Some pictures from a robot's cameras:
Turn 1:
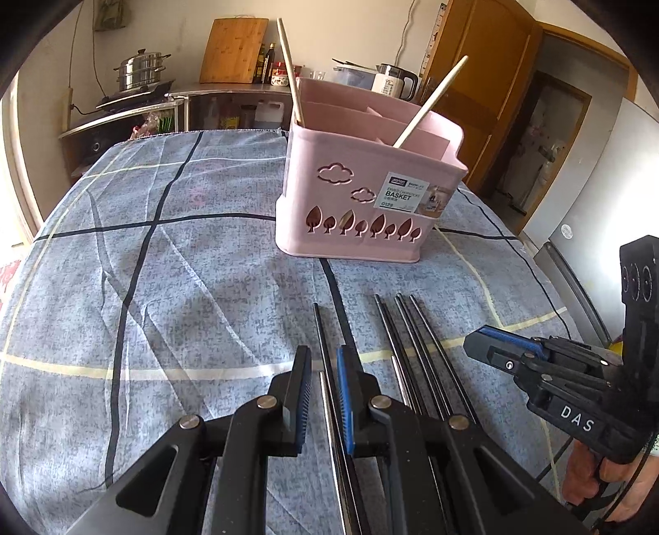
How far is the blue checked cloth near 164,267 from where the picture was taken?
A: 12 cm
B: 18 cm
B

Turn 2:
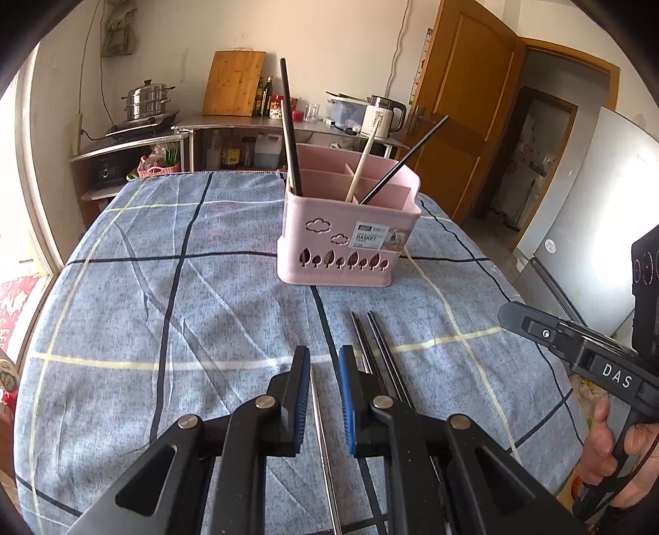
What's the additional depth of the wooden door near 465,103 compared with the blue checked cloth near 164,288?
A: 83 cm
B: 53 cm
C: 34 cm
A

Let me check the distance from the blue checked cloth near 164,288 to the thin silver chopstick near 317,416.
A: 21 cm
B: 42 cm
A

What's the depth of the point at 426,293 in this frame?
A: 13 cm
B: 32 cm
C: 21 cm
B

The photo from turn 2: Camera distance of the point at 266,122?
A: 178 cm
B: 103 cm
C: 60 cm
B

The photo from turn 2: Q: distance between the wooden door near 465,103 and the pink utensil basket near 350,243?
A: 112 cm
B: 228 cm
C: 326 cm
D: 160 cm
D

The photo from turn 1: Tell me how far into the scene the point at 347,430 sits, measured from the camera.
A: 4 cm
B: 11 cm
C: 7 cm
C

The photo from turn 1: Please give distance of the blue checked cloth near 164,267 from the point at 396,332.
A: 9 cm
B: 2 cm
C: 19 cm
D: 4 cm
C

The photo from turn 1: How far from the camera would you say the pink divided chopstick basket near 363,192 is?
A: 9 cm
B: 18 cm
B

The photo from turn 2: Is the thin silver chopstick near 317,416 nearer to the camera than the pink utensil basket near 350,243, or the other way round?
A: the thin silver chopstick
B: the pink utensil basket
A

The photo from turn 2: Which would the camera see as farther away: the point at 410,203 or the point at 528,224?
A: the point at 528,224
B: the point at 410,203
A

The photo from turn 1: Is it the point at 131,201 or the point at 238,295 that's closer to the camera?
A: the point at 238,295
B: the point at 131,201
A

